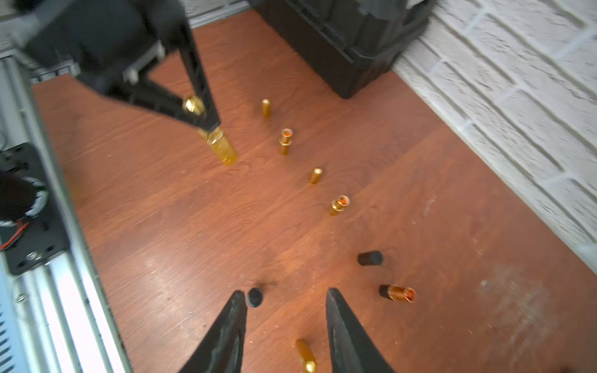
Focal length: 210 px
The gold tube seen at (307, 358): offset from the fingertips, in the hand frame, in millimeters?

21 to the right, 198 down, 74 forward

In image terms, is the short black cylinder seen at (372, 258) left of the end effector? Yes or no?

no

How deep is the short black cylinder seen at (372, 258) relative to the fingertips, in the gripper's pointing direction, in millimeters? Digits only.

171

